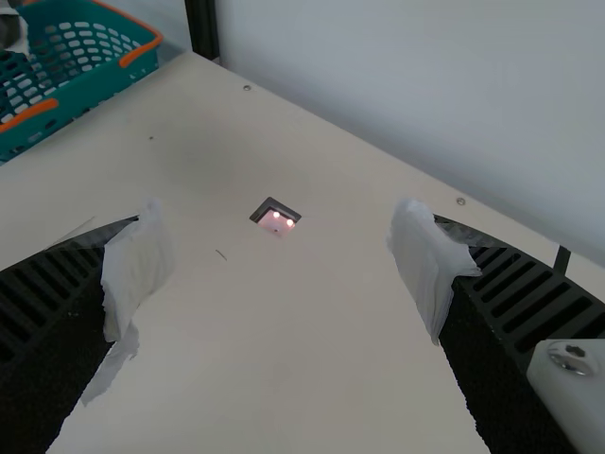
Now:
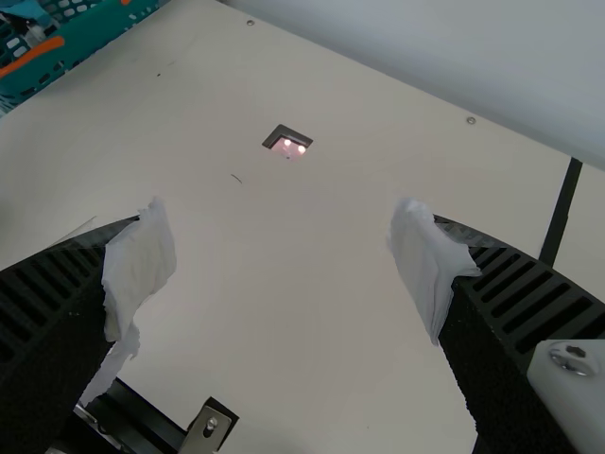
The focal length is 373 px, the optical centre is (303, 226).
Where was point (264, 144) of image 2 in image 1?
[251, 217]
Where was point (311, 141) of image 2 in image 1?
[300, 216]
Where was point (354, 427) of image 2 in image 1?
out of view
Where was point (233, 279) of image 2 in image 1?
[210, 367]
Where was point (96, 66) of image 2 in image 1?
[89, 125]
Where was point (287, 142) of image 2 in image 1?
[276, 214]
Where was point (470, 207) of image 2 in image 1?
hidden
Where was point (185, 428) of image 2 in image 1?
out of view
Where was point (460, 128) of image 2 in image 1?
[451, 209]
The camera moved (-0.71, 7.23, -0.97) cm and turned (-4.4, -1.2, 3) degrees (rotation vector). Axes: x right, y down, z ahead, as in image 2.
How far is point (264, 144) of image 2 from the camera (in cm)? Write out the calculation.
In image 1: (251, 217)
Lens distortion: small
Corrected for the turn = (251, 217) rotated by (4.4, 1.2, -3) degrees = (258, 191)
Shift in y = 191 - 144 = 47 px
Pixels from centre = 191 - 226 = -35 px
Depth = (focal length * move down - pixels from centre * move ahead) / shift = (373 * 7.23 - (-35) * (-0.97)) / 47 = (2696.79 - 33.95) / 47 = 2662.84 / 47 = 56.7 cm
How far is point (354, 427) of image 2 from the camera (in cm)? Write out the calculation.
In image 1: out of view, so can't triangulate
Estimated depth: about 38.9 cm
